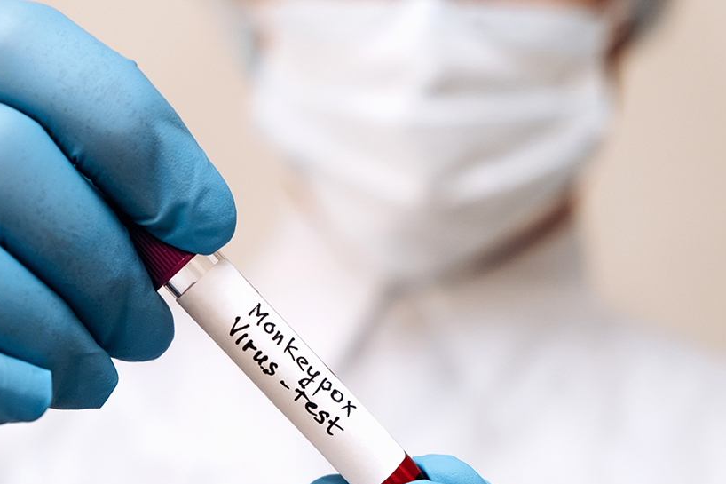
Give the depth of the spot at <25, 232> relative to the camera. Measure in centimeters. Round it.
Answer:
It's about 19 cm away.
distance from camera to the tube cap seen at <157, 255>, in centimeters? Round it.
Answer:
It's 20 cm away.
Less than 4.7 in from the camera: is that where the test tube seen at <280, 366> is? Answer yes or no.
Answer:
no
